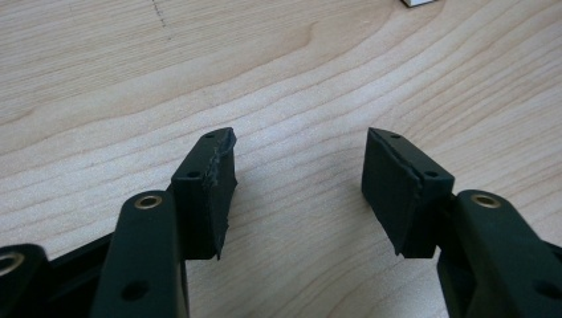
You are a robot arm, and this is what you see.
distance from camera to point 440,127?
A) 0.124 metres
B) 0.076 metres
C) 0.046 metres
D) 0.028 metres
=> A)
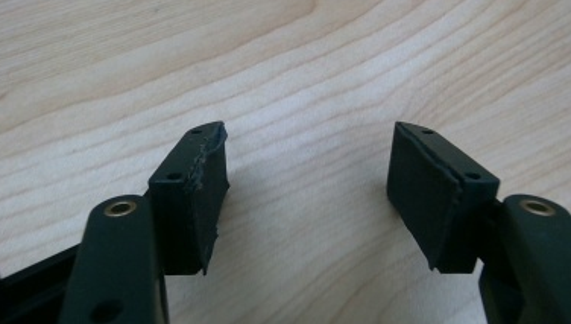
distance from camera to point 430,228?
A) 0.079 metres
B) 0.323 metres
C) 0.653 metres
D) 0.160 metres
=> A)
